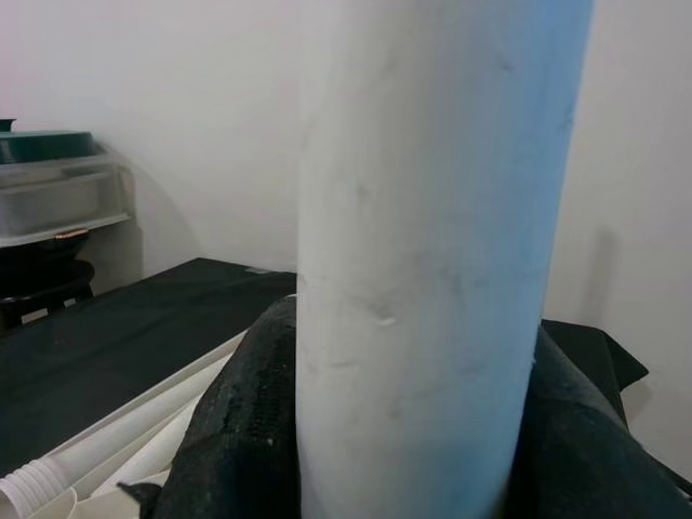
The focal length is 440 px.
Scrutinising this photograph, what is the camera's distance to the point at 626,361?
0.63 meters

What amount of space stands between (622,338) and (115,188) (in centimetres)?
100.8

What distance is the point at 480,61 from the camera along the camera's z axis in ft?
0.17

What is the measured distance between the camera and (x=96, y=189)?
91.6 cm

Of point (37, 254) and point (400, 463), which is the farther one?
point (37, 254)

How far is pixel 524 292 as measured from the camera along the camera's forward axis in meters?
0.06

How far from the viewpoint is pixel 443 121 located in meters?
0.05

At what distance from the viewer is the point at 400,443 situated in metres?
0.06

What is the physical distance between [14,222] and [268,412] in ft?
3.15

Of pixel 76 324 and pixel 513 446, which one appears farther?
pixel 76 324

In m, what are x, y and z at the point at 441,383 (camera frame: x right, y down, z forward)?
(0.011, 0.015, 0.054)

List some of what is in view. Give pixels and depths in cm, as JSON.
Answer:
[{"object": "leg", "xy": [434, 249], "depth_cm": 5.3}]

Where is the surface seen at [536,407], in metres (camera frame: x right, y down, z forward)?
(0.027, 0.021, 0.063)

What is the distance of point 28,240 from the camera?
32.11 inches

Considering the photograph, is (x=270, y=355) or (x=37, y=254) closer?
(x=270, y=355)

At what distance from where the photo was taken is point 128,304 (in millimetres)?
809

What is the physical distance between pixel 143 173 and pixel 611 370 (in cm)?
93.5
